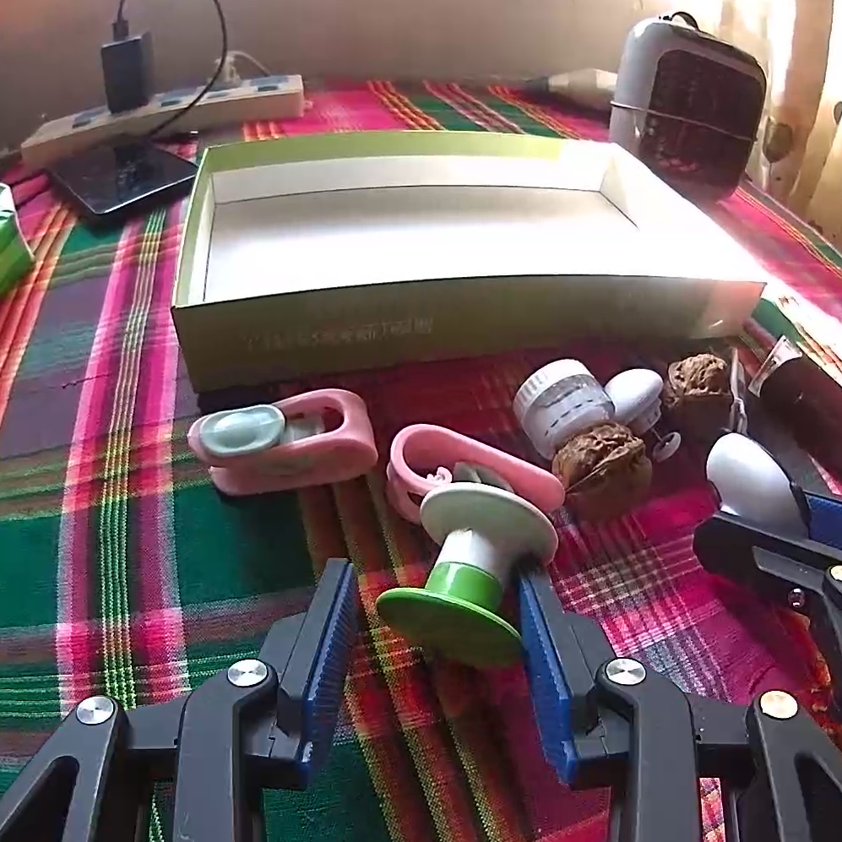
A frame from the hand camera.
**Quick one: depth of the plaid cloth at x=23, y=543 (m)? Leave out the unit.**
0.12

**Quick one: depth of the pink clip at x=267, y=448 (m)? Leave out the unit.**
0.13

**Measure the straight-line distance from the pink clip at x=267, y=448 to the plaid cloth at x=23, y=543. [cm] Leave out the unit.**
9

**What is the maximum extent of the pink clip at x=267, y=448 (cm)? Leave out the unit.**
4

